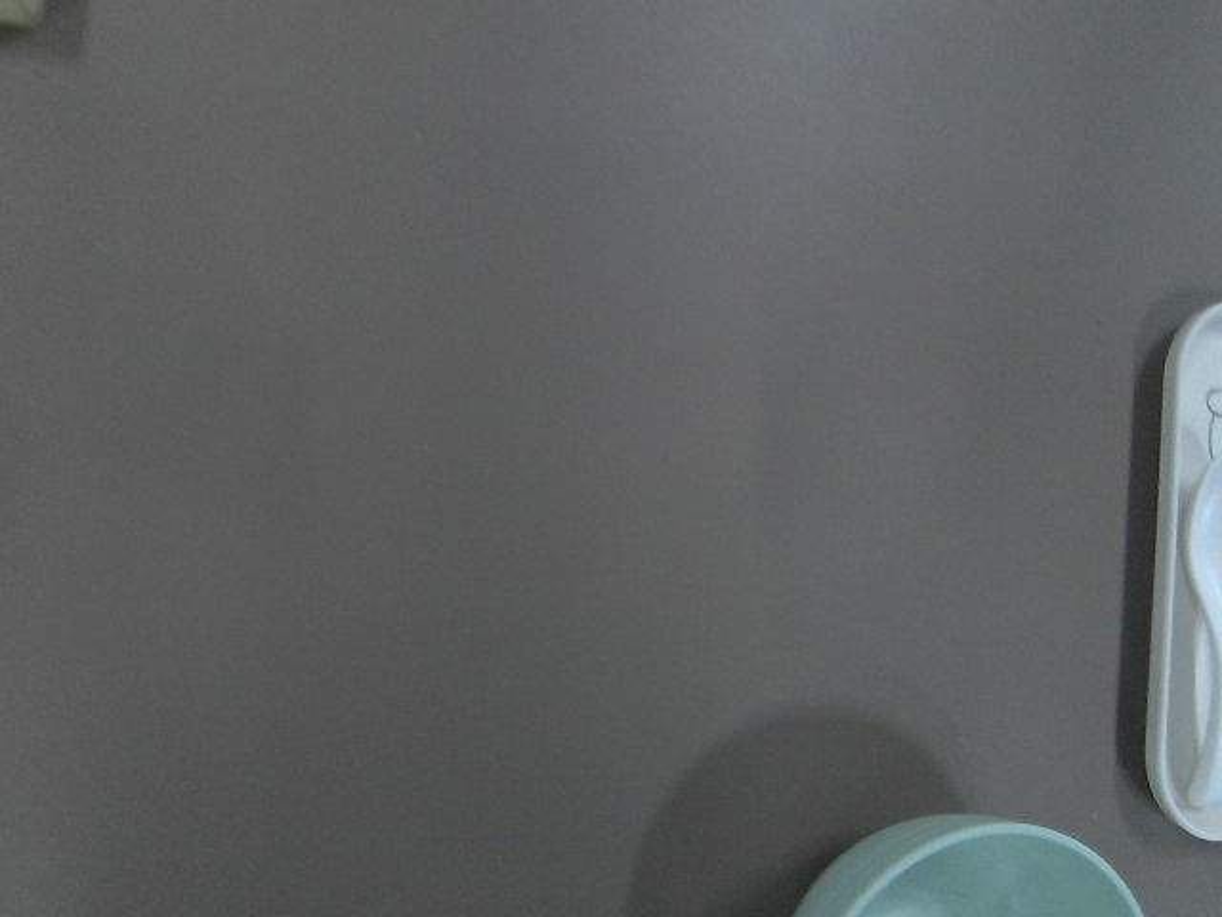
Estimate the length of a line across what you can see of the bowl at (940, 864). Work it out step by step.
Actual size ≈ 9.0 cm
Edge pixels: (831, 866), (1108, 866)
Size in pixels = 1108 − 831 = 277 px
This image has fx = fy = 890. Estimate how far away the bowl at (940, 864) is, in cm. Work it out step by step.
Depth = focal length × actual size / size in pixels = 890 × 9.0 / 277 = 28.9 cm
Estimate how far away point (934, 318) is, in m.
0.341
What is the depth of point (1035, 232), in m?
0.354
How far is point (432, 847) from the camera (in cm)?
28.5
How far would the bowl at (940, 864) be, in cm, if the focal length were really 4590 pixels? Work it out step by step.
Depth = focal length × actual size / size in pixels = 4590 × 9.0 / 277 = 149.1 cm
